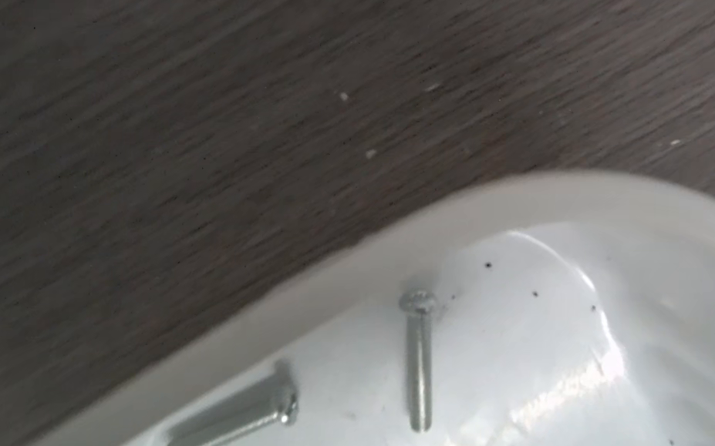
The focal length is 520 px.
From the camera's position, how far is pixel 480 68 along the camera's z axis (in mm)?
119

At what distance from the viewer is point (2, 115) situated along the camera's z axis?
12.5 centimetres

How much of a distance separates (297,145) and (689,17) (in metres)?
0.100

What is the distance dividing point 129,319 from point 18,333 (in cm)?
2.6

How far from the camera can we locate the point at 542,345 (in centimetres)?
12.9

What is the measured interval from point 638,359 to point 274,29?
0.390 ft

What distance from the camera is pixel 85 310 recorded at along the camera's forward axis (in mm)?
133

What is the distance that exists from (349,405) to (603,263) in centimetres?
7.2

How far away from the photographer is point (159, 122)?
124 mm

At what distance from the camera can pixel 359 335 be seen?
0.130m

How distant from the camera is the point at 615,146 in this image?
0.399 ft

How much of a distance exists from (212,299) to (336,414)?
4.1 cm

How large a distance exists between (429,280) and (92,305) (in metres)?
0.081

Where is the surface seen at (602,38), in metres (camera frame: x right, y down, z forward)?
(0.060, -0.042, 0.117)

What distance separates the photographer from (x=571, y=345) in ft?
0.423

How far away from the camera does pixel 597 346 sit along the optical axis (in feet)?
0.423

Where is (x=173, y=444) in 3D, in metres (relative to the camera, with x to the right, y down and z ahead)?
(-0.044, 0.051, 0.137)

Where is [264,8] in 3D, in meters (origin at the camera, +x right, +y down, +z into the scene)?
(-0.020, -0.046, 0.119)
